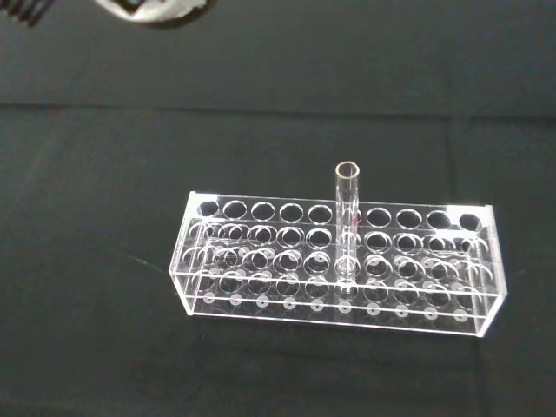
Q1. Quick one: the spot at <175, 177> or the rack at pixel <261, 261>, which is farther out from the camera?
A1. the spot at <175, 177>

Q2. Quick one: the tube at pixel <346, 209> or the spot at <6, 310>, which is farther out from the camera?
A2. the spot at <6, 310>

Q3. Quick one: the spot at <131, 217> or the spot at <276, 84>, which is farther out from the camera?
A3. the spot at <276, 84>

